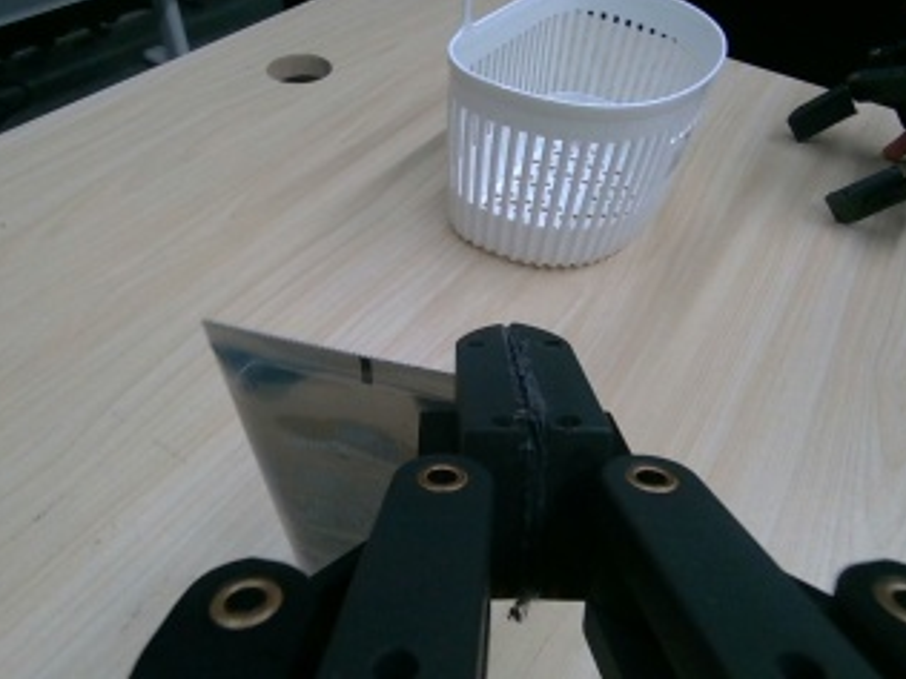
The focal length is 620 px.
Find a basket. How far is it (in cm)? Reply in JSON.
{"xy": [586, 67], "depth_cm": 39.9}
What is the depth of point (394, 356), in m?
0.298
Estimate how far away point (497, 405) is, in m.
0.088
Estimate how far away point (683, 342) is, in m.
0.315
